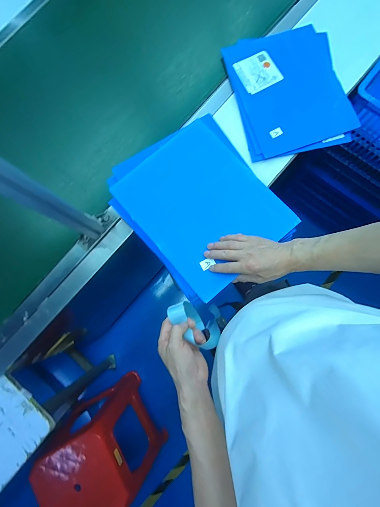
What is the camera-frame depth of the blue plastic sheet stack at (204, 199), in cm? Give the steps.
Edges: (125, 160), (227, 286)
Physical size parallel to the image plane ≈ 36.4 cm
Size in the image = √((227 − 125)² + (286 − 160)²) = 162 px
Focal length ≈ 260 px
Distance = focal length × physical size / size in the image = 260 × 36.4 / 162 = 58.4 cm
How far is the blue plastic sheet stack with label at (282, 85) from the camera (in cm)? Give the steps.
Edges: (275, 34), (309, 149)
Physical size parallel to the image plane ≈ 33.3 cm
Size in the image = √((309 − 275)² + (149 − 34)²) = 120 px
Distance = focal length × physical size / size in the image = 260 × 33.3 / 120 = 72.2 cm
